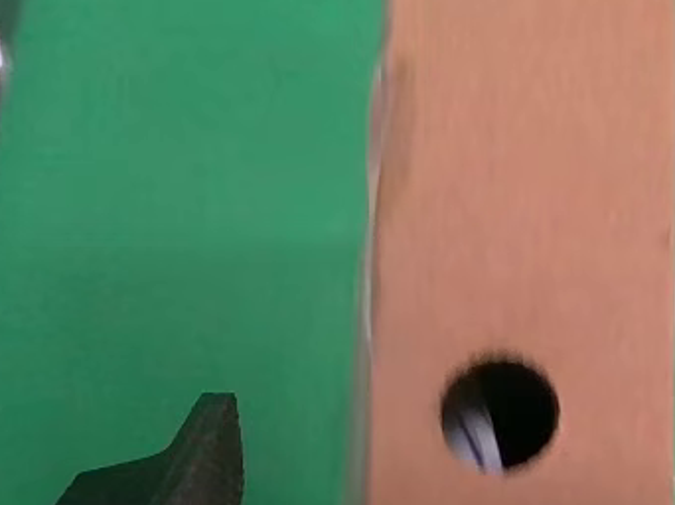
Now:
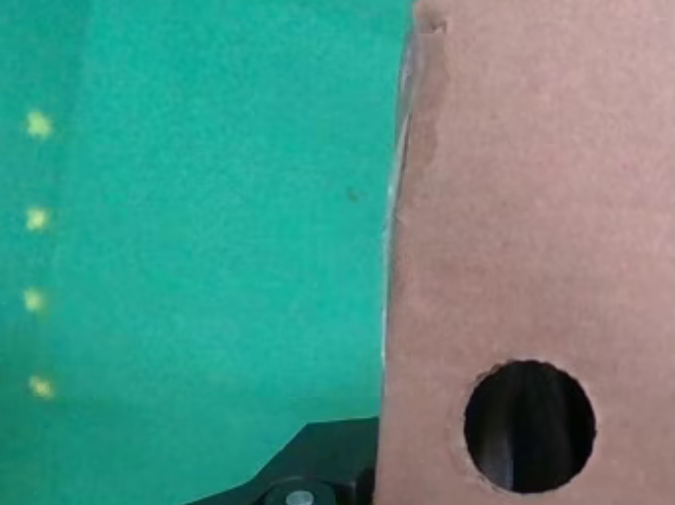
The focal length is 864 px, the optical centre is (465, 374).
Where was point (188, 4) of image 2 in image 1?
out of view
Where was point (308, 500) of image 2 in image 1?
on the gripper
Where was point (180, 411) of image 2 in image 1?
out of view
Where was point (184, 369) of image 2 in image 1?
out of view
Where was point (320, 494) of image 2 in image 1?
on the gripper
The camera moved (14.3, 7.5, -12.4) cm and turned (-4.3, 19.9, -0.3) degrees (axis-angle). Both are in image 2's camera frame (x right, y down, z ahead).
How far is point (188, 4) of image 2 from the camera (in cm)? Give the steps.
Same point in image 1: out of view, so can't triangulate
Depth by eye ≈ 52.0 cm
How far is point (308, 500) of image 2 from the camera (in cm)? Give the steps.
Same point in image 1: it moves with the camera, so can't triangulate
Depth by eye ≈ 11.6 cm
